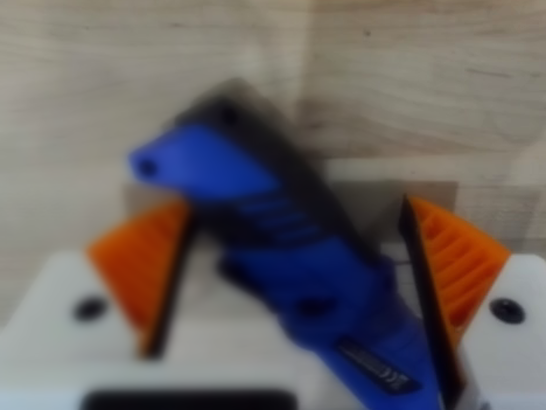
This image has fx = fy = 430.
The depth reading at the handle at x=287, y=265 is 17 cm.
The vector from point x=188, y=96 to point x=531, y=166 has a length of 15 cm.
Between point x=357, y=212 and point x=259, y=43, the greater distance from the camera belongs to point x=357, y=212.
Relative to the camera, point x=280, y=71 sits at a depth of 17 cm.
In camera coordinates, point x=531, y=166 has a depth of 19 cm.
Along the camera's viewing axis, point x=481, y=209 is 20 cm out.
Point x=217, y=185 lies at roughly 16 cm from the camera.
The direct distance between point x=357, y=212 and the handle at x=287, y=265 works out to 5 cm.
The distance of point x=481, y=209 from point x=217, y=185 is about 13 cm.
